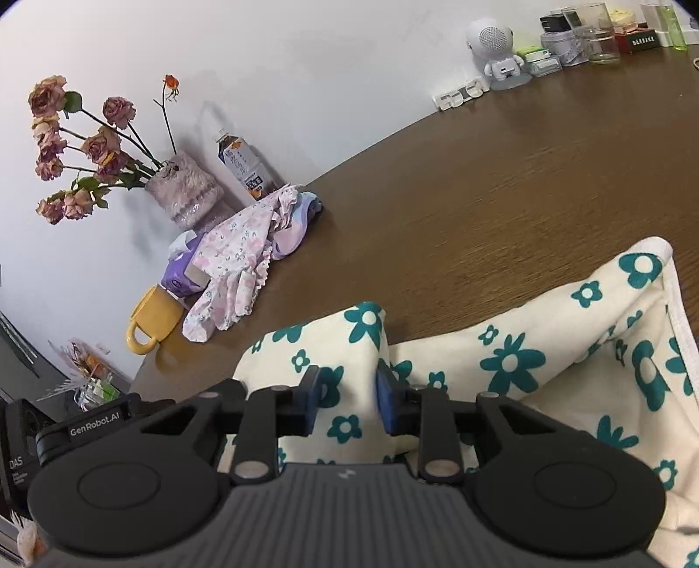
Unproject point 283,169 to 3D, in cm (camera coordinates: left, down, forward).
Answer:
(14.2, -27.6, 66.9)

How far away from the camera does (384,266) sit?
287mm

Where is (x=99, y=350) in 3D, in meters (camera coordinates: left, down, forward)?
(1.391, 0.310, 1.414)

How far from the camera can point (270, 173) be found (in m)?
0.64

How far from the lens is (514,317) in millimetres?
148

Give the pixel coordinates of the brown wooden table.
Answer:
(480, 196)

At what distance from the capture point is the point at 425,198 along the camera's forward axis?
32.9 cm

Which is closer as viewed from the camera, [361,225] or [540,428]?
[540,428]

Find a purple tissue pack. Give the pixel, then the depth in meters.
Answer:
[179,266], 0.578 meters

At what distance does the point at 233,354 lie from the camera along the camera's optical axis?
347 millimetres

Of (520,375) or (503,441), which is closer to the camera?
(503,441)

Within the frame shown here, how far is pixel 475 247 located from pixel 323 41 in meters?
0.52

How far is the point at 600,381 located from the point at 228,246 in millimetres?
518

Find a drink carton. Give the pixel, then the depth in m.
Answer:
(245, 168), 0.601 m

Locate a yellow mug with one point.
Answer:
(150, 323)

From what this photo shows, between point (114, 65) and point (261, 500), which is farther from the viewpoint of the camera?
point (114, 65)

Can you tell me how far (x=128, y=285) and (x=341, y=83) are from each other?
1008 millimetres

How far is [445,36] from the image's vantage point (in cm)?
43.5

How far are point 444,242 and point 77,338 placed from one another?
199.9 centimetres

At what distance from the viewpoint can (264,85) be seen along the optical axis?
540 mm

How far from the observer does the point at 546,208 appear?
0.689 ft
